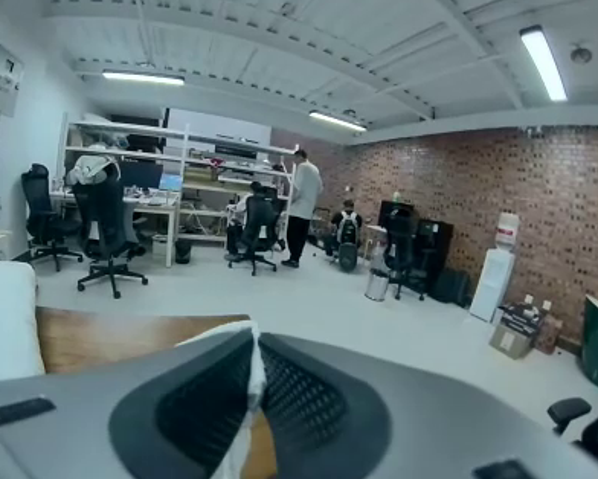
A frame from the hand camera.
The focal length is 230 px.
1. So how far away from us is the point at (362, 110) in this picture? Answer in feet.
12.8 ft
2. I'd like the distance from the camera to the point at (456, 202). Answer in feet.
10.2 ft
3. Checking: how far is the point at (311, 96) from my camera right now? Answer in feet.
11.7 ft
4. For this image, determine the depth of the point at (86, 136). Answer in feet.
8.1 ft
